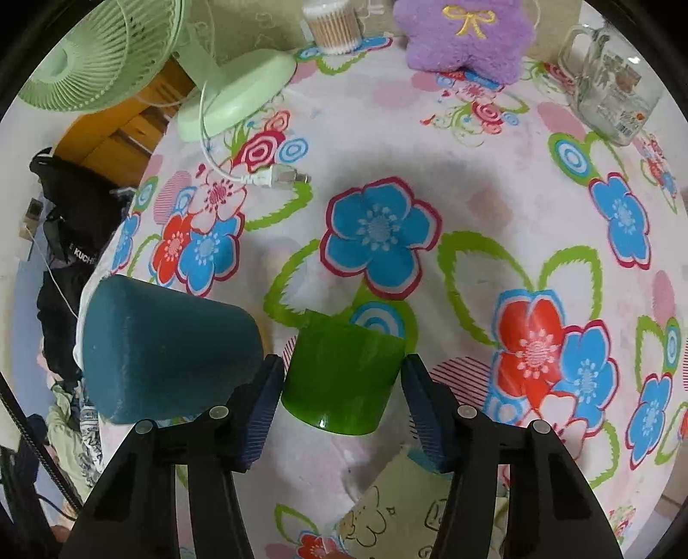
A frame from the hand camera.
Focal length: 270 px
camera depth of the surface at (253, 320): 16.1 centimetres
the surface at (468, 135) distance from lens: 16.1 centimetres
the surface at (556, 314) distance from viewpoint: 12.6 centimetres
